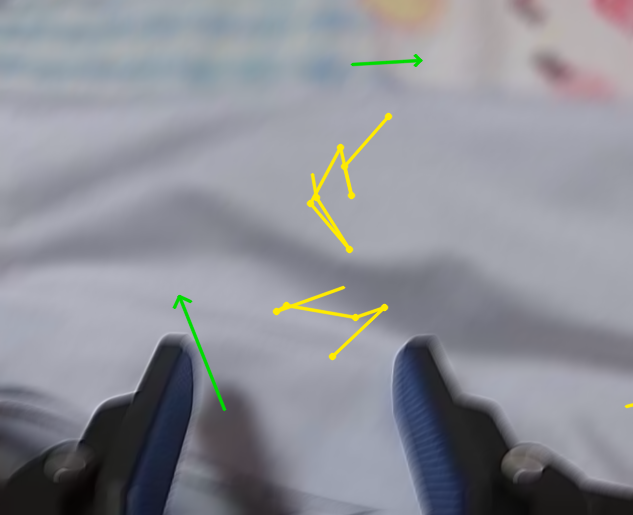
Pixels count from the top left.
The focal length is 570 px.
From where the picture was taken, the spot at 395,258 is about 14.7 cm away.
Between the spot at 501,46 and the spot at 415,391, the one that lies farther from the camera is the spot at 501,46.
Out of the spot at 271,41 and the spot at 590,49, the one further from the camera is the spot at 271,41.
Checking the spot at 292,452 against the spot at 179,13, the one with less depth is the spot at 292,452.
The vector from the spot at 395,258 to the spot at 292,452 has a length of 5.7 cm.
